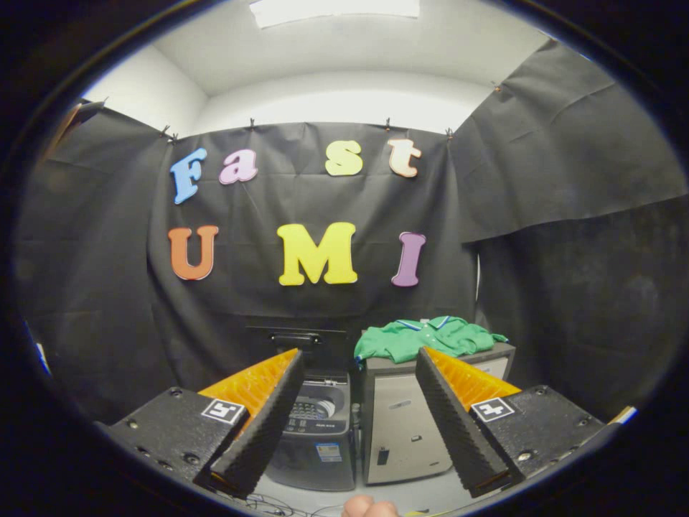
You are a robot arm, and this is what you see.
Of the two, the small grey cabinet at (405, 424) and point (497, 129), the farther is point (497, 129).
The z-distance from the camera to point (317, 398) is 74.3 cm.
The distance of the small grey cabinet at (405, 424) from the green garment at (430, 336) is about 30.4 cm.
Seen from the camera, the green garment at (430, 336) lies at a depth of 58.8 cm.
